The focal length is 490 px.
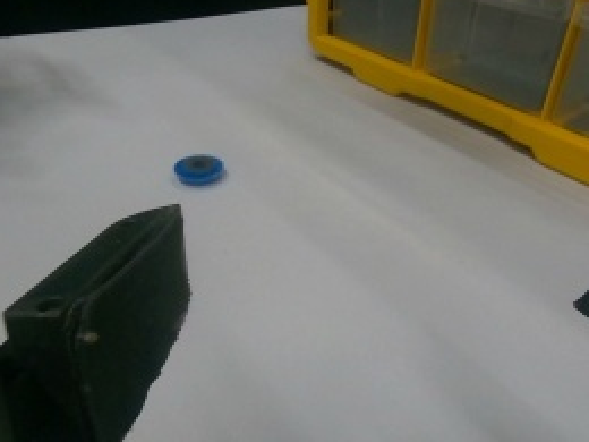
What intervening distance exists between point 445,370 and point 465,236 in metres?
0.092

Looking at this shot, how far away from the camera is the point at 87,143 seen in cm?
33.9

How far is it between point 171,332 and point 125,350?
14 millimetres

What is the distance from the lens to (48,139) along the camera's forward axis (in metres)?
0.344

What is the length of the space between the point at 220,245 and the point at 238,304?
43 mm

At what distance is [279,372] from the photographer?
0.192 m

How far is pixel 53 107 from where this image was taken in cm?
38.4

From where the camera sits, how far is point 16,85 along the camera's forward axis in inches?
16.51

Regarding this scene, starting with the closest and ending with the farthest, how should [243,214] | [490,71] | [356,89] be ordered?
[243,214], [490,71], [356,89]

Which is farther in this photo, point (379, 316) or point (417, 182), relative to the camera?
point (417, 182)

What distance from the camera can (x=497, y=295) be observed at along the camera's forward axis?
0.224m

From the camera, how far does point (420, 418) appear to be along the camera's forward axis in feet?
0.573

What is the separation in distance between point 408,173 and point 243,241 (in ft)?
0.405

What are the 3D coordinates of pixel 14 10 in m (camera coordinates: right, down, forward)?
(-0.285, -0.216, 0.525)

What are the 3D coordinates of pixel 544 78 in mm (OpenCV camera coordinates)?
(170, -97, 315)

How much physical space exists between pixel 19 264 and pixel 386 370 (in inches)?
6.91

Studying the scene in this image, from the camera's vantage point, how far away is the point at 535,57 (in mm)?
315

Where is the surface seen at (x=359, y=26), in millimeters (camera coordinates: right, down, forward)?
(60, -179, 444)

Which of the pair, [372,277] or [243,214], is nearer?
[372,277]

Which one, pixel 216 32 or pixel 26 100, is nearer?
pixel 26 100

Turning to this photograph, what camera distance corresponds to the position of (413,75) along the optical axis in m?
0.396

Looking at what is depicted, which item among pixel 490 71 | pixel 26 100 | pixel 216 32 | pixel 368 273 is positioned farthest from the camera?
pixel 216 32
